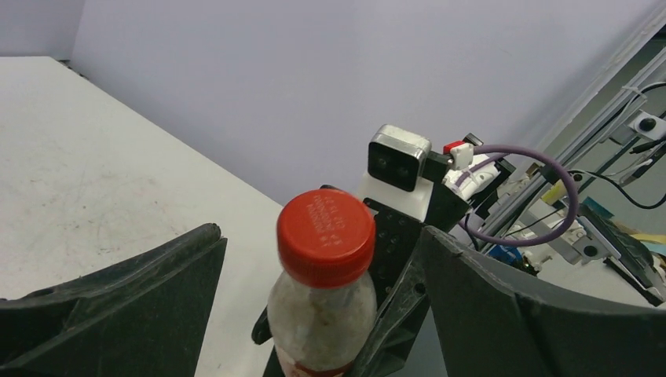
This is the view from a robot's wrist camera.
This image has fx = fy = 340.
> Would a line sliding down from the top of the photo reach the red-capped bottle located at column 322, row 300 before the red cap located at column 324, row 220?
No
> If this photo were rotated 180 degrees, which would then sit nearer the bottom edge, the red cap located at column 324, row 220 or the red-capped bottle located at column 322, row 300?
The red cap
